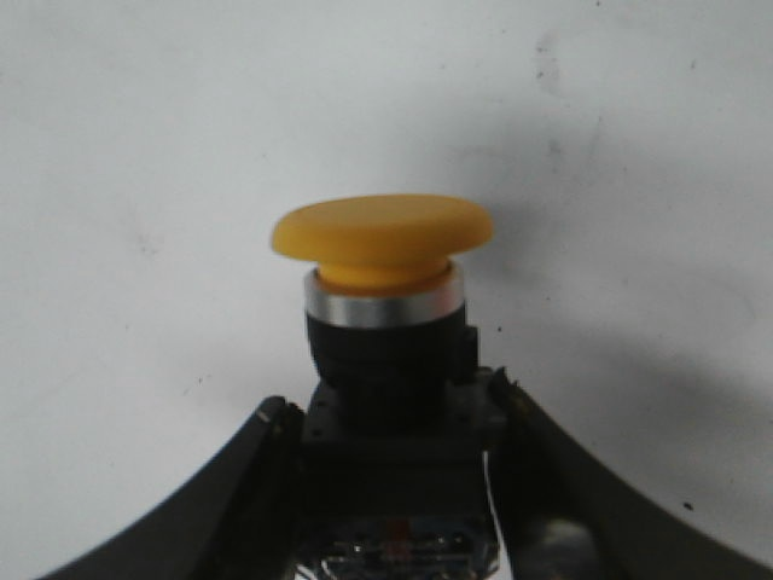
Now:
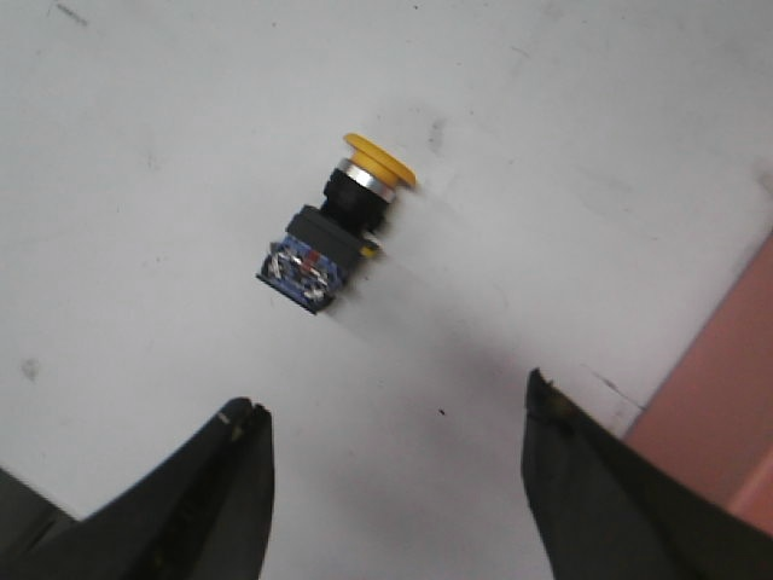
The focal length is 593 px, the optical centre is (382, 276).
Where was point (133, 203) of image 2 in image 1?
[144, 313]
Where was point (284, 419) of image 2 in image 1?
hidden
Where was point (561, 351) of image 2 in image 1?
out of view
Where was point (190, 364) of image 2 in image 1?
hidden
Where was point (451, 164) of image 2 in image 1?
[591, 104]
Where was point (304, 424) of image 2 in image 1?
hidden
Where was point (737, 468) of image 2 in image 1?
out of view
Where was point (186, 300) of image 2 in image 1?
hidden
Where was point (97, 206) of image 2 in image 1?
[101, 330]
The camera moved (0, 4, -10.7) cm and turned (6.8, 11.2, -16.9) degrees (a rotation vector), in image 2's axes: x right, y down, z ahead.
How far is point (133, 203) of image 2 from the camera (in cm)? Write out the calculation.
In image 1: (144, 313)
Lens distortion: small
Without the rotation = (144, 313) rotated by (-6.8, -11.2, 16.9) degrees = (-17, 294)
Disparity in x = -17 − 133 = -150 px
Pixels from centre = -17 − 382 = -399 px
Depth = (focal length × move right − pixels from centre × move ahead) / disparity = (593 × 0 − (-399) × (-10.7)) / (-150) = (0 − 4269.3) / (-150) = -4269.3 / (-150) = 28.5 cm
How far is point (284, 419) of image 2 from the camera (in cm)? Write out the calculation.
In image 1: hidden, so can't triangulate
Depth by eye ≈ 28.9 cm
